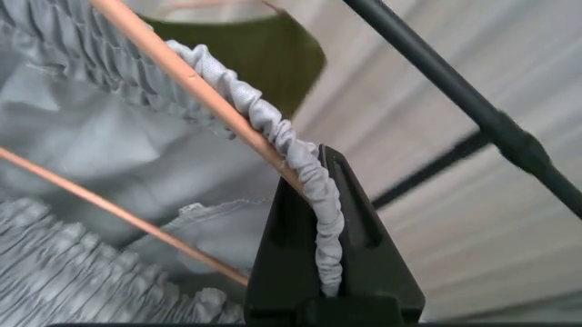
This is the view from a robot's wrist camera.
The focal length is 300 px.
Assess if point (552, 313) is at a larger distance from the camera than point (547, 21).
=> yes
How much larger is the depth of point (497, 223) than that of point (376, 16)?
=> 796 millimetres
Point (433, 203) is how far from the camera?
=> 1163 millimetres
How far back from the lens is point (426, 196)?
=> 1156 millimetres
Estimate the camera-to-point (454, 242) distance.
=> 1237 millimetres
